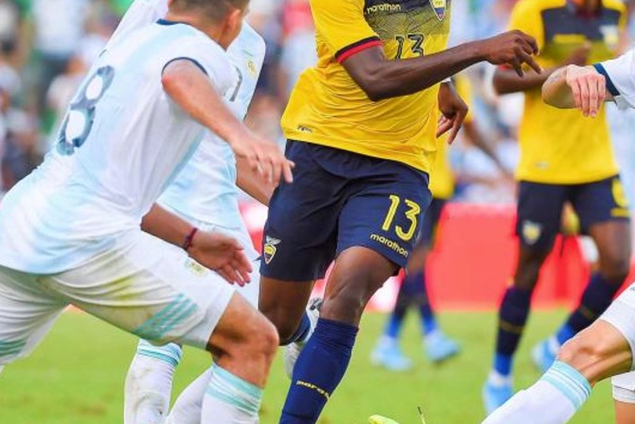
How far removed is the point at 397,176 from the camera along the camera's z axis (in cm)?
1618

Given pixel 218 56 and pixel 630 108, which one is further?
pixel 630 108

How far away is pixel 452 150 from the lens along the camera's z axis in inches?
1676

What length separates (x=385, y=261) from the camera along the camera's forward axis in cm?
1546

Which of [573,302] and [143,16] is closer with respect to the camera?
[143,16]

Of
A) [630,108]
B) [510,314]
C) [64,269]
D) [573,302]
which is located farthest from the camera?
[573,302]

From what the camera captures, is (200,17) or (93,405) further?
(93,405)

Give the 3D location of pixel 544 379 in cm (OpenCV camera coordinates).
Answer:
(96, 71, 1356)

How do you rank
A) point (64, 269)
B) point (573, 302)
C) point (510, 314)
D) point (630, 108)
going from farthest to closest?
point (573, 302) > point (510, 314) > point (630, 108) > point (64, 269)

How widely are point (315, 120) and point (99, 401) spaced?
895cm

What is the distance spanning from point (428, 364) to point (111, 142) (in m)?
17.3

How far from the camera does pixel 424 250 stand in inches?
1179

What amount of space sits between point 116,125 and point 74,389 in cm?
1431

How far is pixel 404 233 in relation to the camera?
15.7m

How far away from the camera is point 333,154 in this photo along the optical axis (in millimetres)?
16318

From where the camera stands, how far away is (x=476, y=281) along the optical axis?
38.9 metres

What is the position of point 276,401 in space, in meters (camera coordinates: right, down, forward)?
(-0.32, 1.47, 25.11)

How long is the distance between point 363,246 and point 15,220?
3.26 m

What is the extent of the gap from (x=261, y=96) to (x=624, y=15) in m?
17.2

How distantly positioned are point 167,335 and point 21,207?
2.49 feet

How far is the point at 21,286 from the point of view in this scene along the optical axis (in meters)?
12.6

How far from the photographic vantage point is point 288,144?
16.8m

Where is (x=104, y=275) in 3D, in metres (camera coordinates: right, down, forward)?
(-0.81, 0.24, 12.32)
